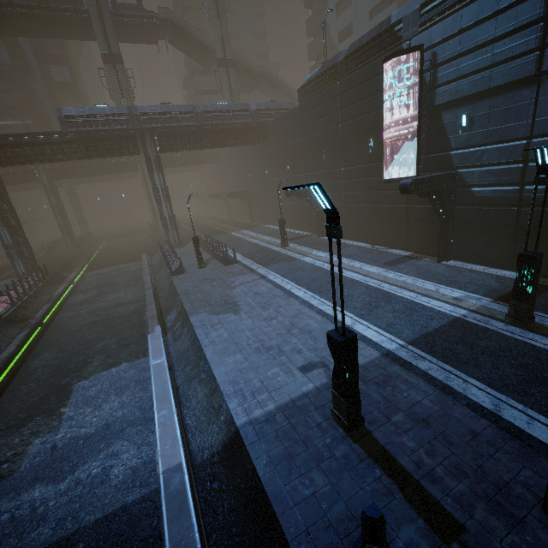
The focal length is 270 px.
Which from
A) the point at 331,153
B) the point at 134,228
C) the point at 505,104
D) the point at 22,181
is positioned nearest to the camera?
the point at 505,104

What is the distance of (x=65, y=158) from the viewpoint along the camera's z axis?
82.1 feet

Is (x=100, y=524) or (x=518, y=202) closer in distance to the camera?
(x=100, y=524)

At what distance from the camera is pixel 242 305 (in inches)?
552

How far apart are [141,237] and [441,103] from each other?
44.8 m

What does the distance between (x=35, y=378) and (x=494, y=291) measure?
20585 millimetres

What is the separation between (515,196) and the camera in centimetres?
1249

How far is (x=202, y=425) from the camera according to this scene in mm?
8289

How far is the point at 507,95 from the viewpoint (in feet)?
39.3

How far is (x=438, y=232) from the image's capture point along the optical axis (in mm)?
15438

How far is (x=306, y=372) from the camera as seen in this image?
8.60 meters

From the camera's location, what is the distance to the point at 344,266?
17406 mm

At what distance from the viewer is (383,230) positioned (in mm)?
20234

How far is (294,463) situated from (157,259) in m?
28.5

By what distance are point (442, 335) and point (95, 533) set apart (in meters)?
11.0

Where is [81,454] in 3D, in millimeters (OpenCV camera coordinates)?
(-5722, 5365, 8156)

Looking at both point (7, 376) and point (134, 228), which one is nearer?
point (7, 376)

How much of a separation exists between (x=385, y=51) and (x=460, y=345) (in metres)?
17.7

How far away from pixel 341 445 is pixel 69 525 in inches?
259

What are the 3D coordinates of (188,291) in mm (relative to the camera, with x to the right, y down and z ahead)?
(-5296, 1091, 17031)

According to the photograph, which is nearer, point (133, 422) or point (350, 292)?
point (133, 422)

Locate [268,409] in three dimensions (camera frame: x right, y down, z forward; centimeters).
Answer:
(-15, 366, 740)

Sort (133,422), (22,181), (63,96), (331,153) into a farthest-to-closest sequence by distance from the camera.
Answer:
(63,96) → (22,181) → (331,153) → (133,422)
